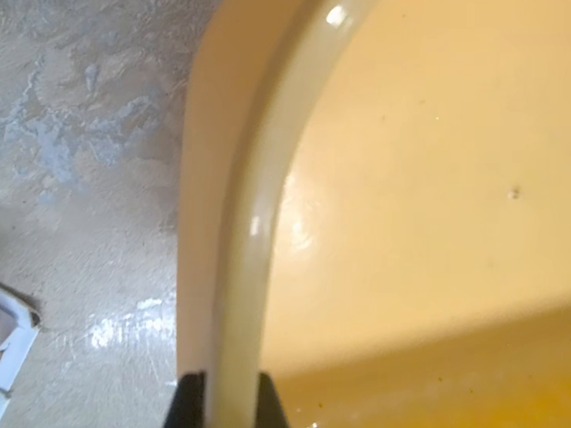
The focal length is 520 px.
The distance between the lens and the spot at pixel (38, 379) is 20.7 cm.
From the lens, the spot at pixel (374, 353) is about 19.3 cm away.
From the spot at pixel (157, 312) to the spot at pixel (374, 353) it is 8.1 cm.
